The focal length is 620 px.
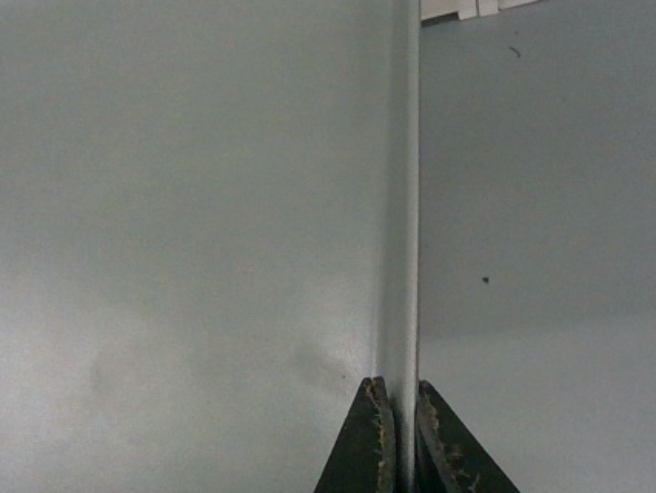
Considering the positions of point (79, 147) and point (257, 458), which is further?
point (79, 147)

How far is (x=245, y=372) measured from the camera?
4.54 inches

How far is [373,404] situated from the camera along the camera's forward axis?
89 mm

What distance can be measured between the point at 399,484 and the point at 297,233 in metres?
0.055

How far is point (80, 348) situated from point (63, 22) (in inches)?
4.10

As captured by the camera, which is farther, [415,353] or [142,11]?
[142,11]

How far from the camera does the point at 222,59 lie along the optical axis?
0.157 metres

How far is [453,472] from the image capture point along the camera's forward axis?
0.076 meters

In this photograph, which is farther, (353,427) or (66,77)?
(66,77)

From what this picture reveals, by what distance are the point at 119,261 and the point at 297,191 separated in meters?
0.041

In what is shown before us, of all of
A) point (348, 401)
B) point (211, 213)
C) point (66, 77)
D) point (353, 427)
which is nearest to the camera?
point (353, 427)

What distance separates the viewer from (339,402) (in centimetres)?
10.8

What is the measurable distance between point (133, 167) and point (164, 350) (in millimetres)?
48

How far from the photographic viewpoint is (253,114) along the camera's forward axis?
14.5cm

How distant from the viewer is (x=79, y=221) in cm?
14.2

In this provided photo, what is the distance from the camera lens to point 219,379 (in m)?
0.116

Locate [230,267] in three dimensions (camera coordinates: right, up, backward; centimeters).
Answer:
(-2.0, -0.4, -12.7)

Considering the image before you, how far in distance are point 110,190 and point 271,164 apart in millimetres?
39

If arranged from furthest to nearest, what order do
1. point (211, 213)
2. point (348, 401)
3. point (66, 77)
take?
1. point (66, 77)
2. point (211, 213)
3. point (348, 401)

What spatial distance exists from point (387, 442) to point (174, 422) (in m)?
0.049

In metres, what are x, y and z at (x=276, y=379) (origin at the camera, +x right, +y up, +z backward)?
(-0.009, -0.024, -0.113)

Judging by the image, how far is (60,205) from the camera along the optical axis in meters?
0.146

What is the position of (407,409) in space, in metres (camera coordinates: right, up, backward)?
(0.012, -0.024, -0.089)
